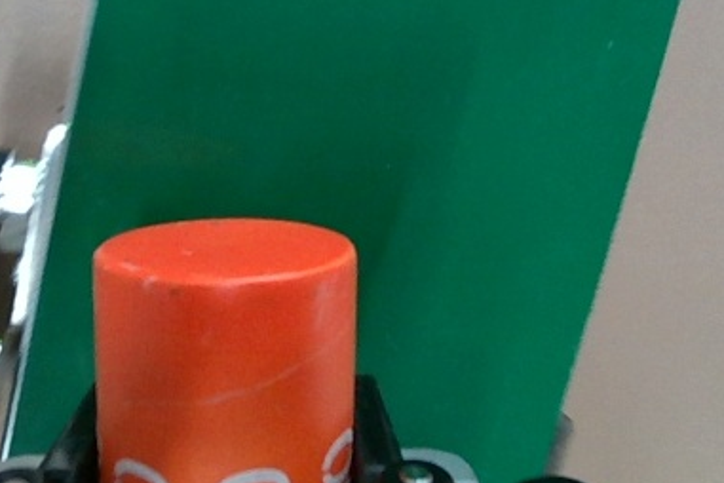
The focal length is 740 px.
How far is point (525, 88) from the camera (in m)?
0.190
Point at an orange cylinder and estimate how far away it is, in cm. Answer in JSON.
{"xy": [227, 314], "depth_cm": 10.8}
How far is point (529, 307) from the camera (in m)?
0.199
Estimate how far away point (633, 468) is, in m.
0.309
